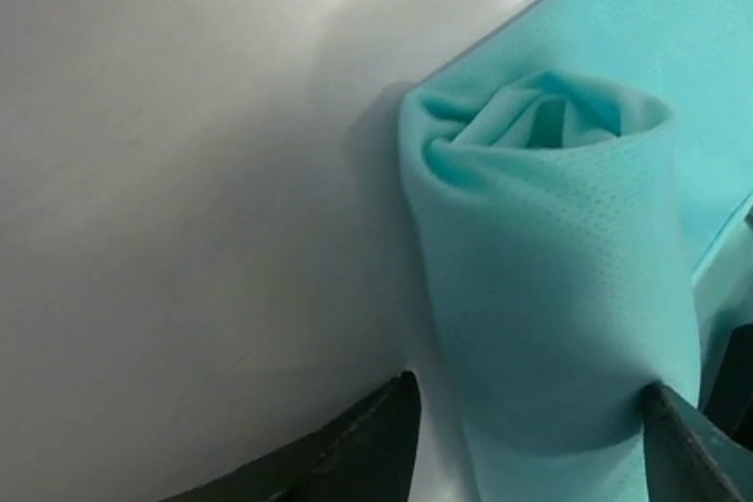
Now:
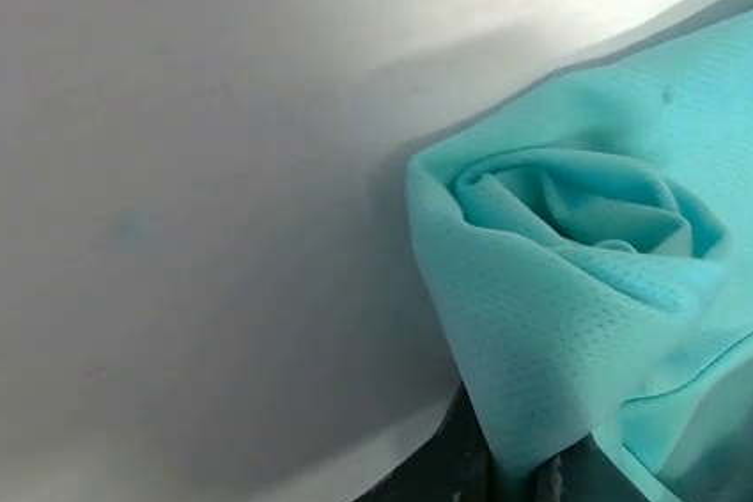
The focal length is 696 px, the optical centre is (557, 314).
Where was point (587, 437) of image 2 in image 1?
on the gripper
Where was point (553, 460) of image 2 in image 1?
on the gripper
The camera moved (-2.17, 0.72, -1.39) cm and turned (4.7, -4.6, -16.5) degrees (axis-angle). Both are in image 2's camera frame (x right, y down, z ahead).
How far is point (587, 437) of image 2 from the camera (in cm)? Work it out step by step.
In image 1: it moves with the camera, so can't triangulate
Depth ≈ 11.1 cm
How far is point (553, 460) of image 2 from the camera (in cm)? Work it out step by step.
In image 1: it moves with the camera, so can't triangulate
Depth ≈ 9.9 cm
